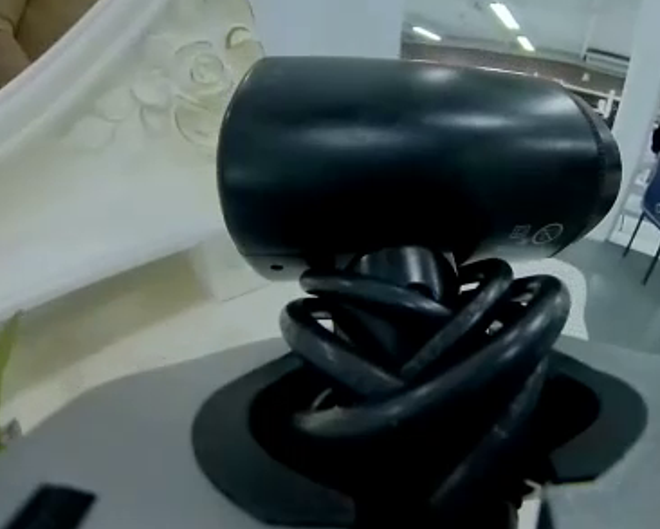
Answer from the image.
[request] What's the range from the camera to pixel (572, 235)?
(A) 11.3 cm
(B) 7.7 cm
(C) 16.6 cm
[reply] (B) 7.7 cm
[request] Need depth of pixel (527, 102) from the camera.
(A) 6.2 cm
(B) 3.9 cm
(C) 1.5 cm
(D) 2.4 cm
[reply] (A) 6.2 cm
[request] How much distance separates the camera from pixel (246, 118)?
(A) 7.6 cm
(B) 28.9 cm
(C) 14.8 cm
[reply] (A) 7.6 cm
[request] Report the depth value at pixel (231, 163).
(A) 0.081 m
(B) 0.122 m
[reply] (A) 0.081 m
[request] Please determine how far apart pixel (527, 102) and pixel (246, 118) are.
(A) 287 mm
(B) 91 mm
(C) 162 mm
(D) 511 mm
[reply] (B) 91 mm
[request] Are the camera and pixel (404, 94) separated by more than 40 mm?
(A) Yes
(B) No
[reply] (A) Yes
